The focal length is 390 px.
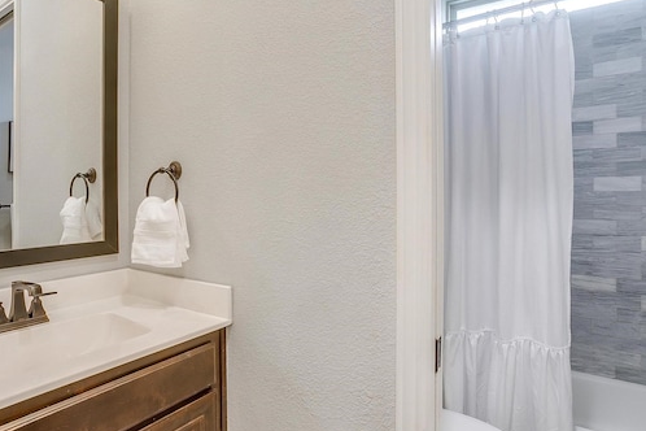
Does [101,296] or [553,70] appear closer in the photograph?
[101,296]

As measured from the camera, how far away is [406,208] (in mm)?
852

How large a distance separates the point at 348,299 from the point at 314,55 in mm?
609

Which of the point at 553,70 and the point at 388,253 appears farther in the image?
the point at 553,70

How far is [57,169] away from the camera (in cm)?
120

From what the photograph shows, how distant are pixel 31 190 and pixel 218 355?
766 mm

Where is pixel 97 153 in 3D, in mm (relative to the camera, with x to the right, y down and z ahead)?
(-786, -215, 1297)

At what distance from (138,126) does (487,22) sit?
1.67 metres

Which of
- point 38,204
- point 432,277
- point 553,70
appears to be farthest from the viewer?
point 553,70

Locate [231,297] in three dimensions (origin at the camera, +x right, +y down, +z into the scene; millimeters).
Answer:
(-273, 243, 1137)

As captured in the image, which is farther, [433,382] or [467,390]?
[467,390]

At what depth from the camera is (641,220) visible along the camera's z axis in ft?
6.52

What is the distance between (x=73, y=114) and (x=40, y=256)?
1.53 ft

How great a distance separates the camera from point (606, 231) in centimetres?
206

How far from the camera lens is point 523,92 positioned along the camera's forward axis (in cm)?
179

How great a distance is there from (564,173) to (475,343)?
849 millimetres

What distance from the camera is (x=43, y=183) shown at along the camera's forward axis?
3.82ft

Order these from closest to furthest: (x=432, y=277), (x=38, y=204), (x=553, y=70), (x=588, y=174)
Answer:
(x=432, y=277), (x=38, y=204), (x=553, y=70), (x=588, y=174)

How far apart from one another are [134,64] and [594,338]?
2.50 meters

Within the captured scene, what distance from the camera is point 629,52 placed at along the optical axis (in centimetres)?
198

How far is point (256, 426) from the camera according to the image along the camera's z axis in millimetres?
1105

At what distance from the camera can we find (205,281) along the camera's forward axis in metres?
1.19

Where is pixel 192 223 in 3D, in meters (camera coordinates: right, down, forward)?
(-0.42, 0.03, 1.22)
